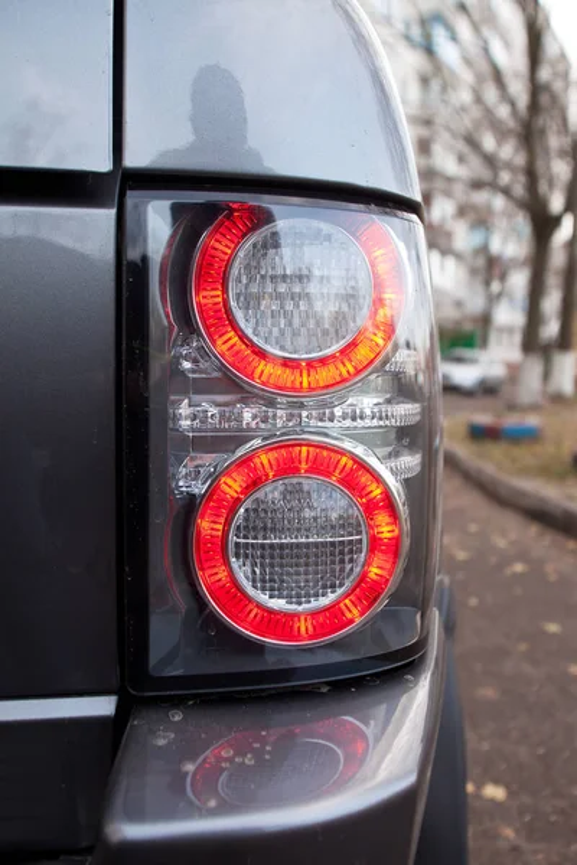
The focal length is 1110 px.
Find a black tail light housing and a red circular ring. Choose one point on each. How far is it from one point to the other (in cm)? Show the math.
Black tail light housing: at (276, 440), depth ≈ 93.4 cm
Red circular ring: at (292, 366), depth ≈ 93.6 cm
Gap in the image plane ≈ 6.3 cm
Depth gap = 93.6 - 93.4 = 0.2 cm
Distance = √(gap in the image plane² + depth gap²) = √(6.3² + 0.2²) = 6.3 cm
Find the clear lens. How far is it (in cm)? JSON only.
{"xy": [300, 289], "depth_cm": 93.4}
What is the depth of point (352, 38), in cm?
96.4
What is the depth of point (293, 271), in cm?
93.1
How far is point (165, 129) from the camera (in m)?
0.914
